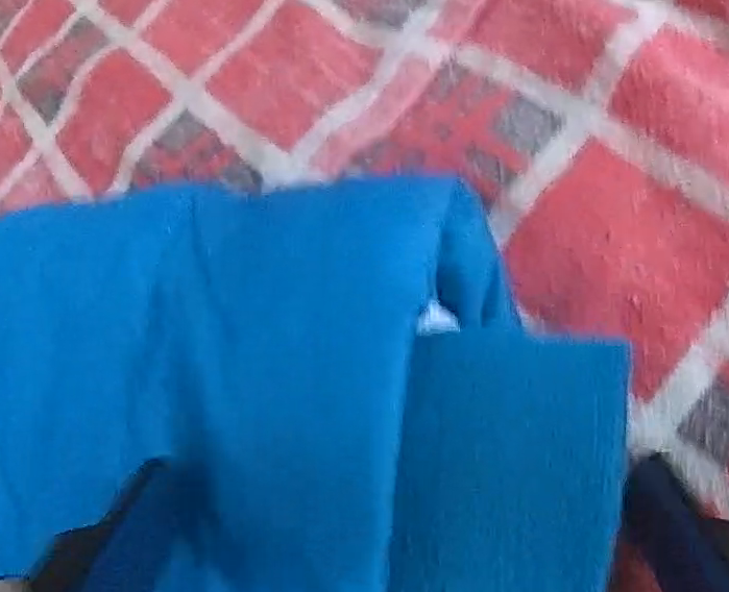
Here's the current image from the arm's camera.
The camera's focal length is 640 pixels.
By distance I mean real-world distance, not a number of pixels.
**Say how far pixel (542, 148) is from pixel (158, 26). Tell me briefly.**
Looks like 14.1 cm.

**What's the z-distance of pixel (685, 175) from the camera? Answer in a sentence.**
It's roughly 11.6 cm from the lens.

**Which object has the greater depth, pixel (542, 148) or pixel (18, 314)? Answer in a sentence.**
I'd go with pixel (18, 314).

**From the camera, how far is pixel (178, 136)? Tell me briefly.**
17.1 cm.

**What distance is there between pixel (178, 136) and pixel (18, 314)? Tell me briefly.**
roughly 6.9 cm

